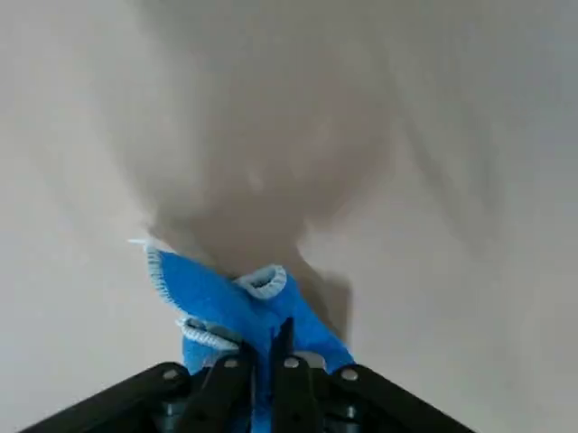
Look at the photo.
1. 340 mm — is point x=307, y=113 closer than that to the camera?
yes
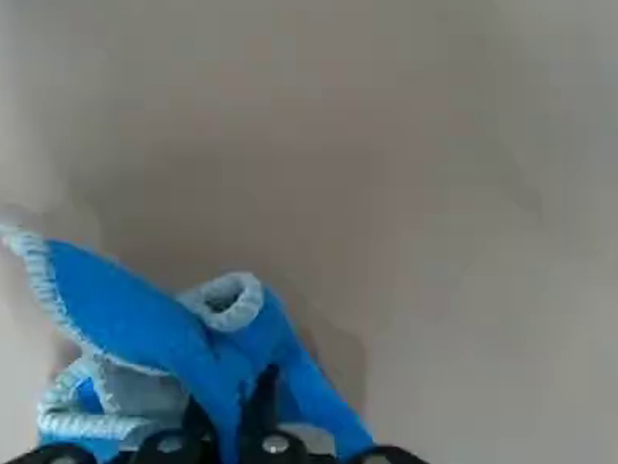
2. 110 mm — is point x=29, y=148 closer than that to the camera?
no
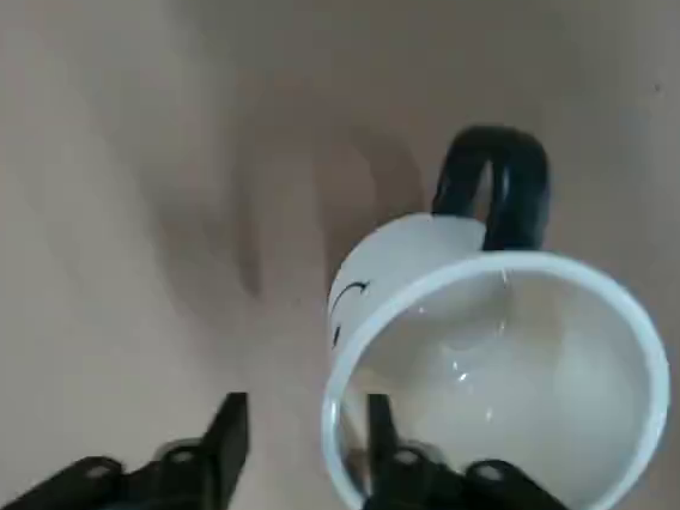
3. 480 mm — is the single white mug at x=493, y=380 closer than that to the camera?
yes
